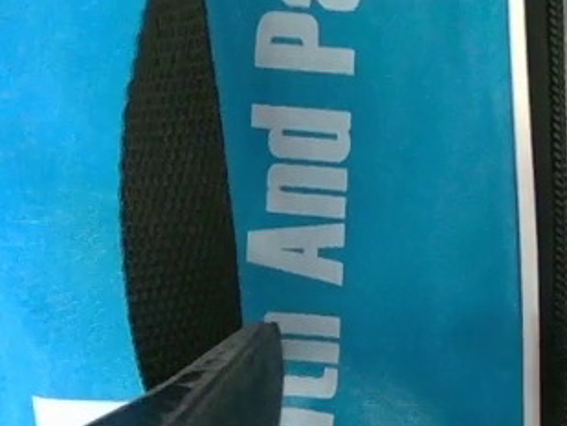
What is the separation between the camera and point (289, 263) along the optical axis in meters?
0.152

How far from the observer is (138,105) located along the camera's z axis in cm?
15.7

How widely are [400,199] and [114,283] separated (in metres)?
0.060

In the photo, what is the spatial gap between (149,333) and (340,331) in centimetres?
3.6

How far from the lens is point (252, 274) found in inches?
6.10

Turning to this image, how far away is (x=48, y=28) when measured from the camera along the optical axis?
16.6 centimetres

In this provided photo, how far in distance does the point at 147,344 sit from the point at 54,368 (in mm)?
28

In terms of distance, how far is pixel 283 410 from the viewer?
0.155 metres

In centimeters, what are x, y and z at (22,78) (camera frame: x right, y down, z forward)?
(-4.9, -2.6, 17.0)

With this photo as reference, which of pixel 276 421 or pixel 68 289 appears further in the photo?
pixel 68 289

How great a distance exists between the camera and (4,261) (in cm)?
17.7

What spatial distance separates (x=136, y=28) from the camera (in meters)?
0.157

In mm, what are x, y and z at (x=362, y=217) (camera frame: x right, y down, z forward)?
(15, 1, 145)

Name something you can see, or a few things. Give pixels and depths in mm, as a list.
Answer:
- blue cover (397,162): 141 mm

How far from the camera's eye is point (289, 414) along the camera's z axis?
0.155 m

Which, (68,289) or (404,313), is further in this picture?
(68,289)

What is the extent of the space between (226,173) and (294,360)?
3.8 cm
